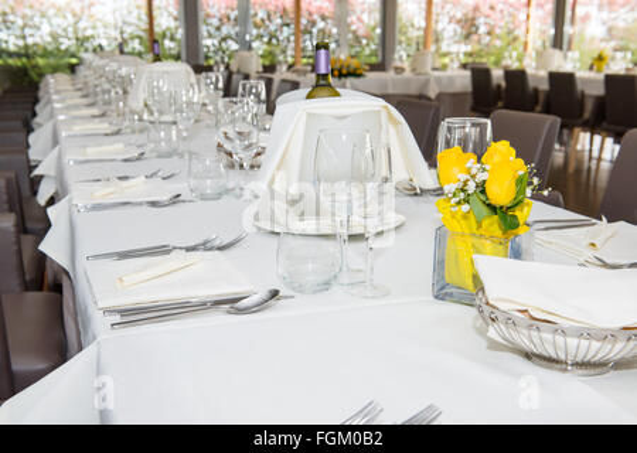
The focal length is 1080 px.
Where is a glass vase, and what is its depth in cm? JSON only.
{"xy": [462, 265], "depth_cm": 140.1}
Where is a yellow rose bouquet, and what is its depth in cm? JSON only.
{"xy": [481, 205], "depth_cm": 139.6}
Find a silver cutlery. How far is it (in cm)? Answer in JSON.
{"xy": [232, 309], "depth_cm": 138.2}
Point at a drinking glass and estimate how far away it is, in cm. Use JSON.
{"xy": [340, 184], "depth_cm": 145.1}
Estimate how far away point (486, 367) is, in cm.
124.5
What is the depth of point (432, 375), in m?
1.23
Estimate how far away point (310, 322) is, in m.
1.36
